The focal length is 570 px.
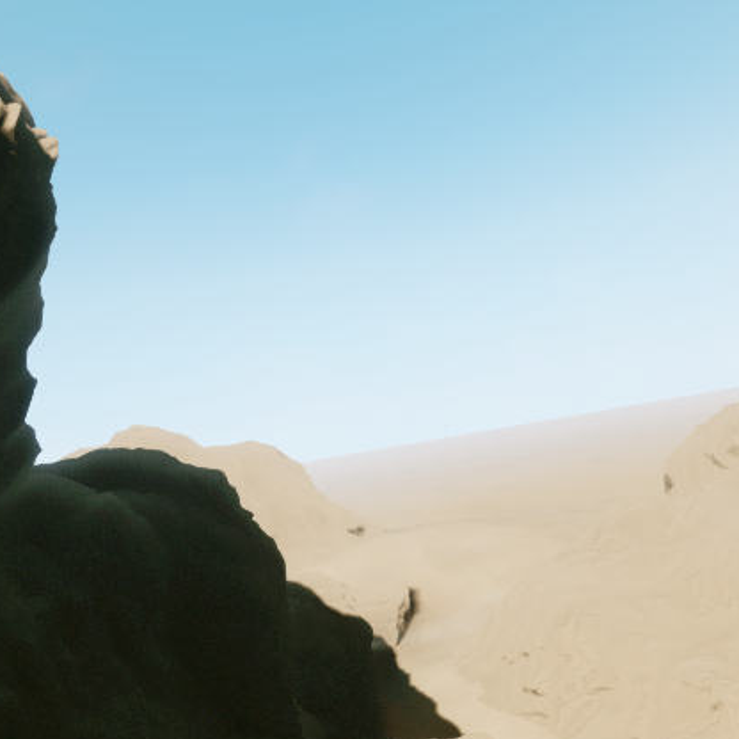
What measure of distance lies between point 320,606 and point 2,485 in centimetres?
3578

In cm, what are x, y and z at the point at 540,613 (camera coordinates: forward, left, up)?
(4985, -1435, -1997)

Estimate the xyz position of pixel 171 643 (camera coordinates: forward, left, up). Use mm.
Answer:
(32886, 10785, -14677)

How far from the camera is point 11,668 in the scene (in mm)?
20573

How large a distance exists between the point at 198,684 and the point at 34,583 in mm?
10974

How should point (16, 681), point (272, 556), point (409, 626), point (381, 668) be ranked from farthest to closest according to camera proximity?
point (409, 626), point (381, 668), point (272, 556), point (16, 681)

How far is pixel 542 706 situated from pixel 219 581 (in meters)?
29.7

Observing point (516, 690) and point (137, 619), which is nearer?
point (137, 619)

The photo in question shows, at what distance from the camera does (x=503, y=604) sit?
5608 centimetres

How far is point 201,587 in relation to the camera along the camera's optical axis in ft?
115

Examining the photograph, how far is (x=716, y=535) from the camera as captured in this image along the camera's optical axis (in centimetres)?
4836

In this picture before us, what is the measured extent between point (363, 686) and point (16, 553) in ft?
115

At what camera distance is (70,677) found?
2241cm

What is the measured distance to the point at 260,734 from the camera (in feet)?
107

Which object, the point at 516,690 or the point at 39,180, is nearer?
the point at 39,180

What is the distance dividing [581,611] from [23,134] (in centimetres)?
4945

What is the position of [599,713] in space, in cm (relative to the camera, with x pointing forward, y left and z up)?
(4631, -1757, -2577)

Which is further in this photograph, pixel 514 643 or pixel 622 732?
pixel 514 643

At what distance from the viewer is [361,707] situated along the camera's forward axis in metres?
50.8

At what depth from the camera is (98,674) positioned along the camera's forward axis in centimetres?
2411

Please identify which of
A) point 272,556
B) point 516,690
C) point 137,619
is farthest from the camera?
point 516,690

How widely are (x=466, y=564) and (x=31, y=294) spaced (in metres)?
73.1

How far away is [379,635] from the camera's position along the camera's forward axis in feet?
222
